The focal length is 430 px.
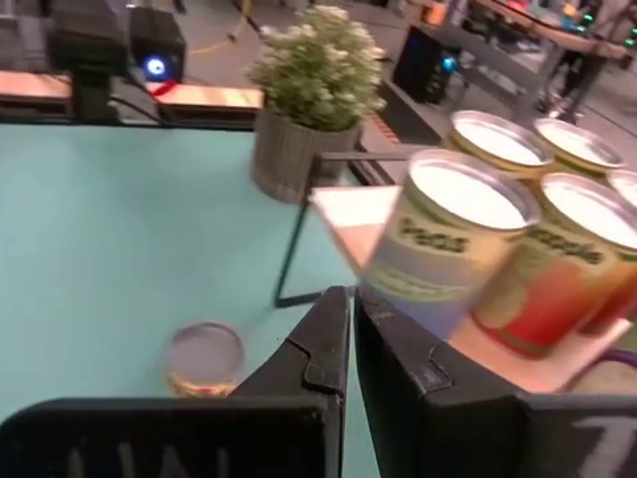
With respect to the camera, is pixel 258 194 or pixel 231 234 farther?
pixel 258 194

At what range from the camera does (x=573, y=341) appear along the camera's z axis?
0.30 meters

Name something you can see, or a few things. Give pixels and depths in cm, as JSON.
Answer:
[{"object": "low can", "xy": [205, 359], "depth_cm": 35.0}]

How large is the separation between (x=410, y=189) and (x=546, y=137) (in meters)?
0.16

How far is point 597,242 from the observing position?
0.716ft

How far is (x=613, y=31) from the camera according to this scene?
3.12 m

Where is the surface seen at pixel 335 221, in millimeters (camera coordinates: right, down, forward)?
(13, -14, 336)

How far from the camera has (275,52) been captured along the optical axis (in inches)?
19.59

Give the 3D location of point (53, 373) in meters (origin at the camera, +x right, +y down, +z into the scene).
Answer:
(-0.207, 0.105, 0.335)

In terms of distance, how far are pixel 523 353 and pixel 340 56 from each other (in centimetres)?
35.3

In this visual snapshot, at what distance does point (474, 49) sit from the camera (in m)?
3.42

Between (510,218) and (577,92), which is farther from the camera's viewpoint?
(577,92)

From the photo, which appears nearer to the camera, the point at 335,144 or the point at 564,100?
the point at 335,144

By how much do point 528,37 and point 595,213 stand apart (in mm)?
3794

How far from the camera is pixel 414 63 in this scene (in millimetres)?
3568

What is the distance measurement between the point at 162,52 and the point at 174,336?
6.014 feet

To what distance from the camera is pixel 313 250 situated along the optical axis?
52.6 centimetres

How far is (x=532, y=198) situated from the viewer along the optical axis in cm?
23.4
